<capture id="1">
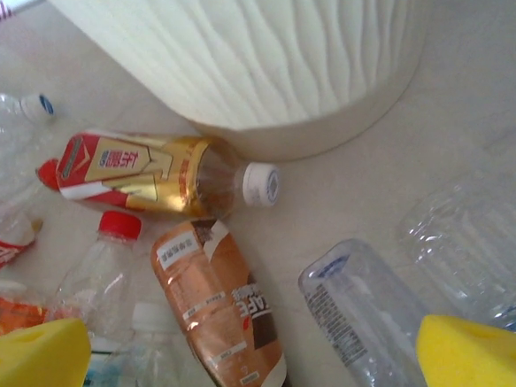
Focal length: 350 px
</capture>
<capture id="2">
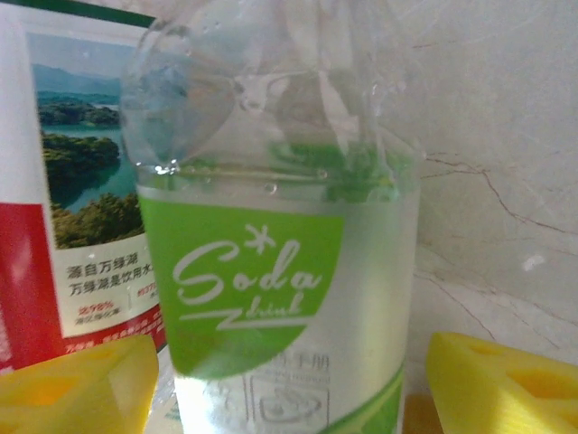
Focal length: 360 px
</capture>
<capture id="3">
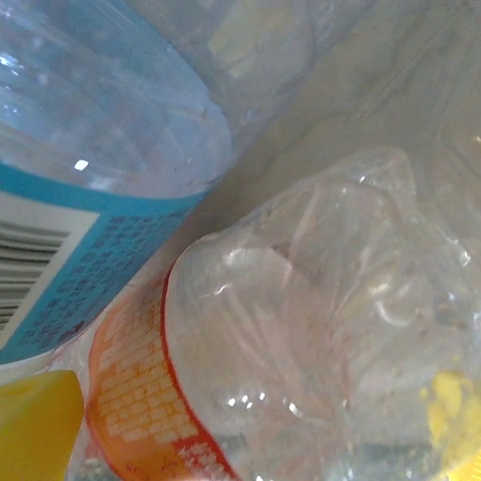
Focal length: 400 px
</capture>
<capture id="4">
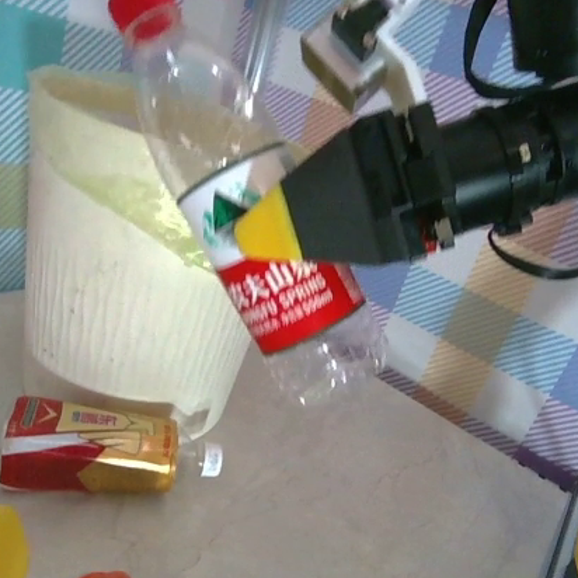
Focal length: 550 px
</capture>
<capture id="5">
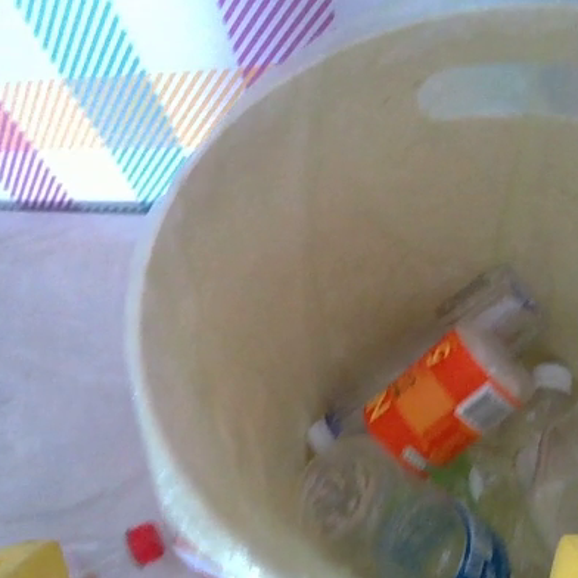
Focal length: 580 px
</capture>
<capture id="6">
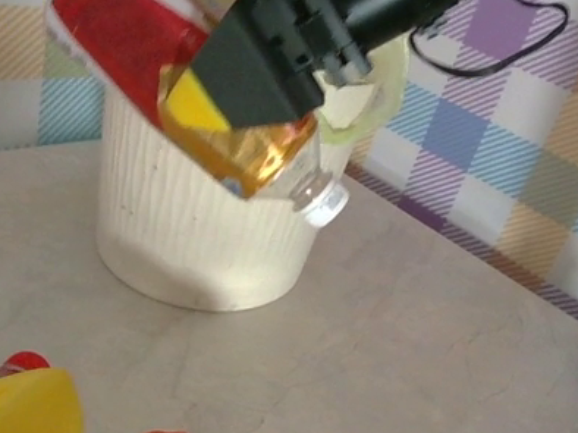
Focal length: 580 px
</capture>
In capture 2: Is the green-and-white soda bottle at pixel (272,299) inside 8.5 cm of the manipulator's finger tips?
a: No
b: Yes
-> b: Yes
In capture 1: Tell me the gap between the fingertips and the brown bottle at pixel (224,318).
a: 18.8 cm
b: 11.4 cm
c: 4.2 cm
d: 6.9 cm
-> b: 11.4 cm
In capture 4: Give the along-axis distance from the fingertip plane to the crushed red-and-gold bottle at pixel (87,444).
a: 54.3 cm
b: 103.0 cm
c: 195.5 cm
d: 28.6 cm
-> d: 28.6 cm
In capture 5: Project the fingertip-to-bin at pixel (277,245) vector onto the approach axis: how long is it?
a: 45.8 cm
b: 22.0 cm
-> b: 22.0 cm
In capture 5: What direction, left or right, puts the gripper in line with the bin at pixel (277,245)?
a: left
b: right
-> a: left
